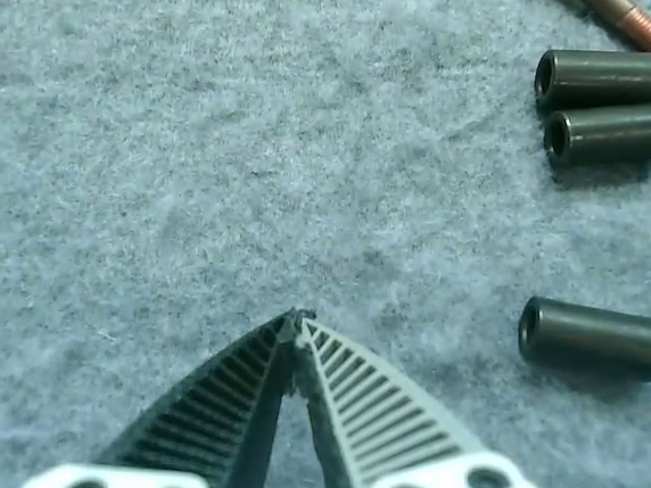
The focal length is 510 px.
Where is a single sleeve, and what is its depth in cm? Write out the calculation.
Location: (591, 337)
Edge pixels: (588, 369), (599, 308)
Size in the image = √((599 − 588)² + (369 − 308)²) = 62 px
Real size ≈ 1.7 cm
Depth = focal length × real size ÷ size in the image = 510 × 1.7 ÷ 62 = 14.0 cm
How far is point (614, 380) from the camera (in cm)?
14.8
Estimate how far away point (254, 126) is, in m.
0.178
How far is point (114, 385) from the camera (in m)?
0.155
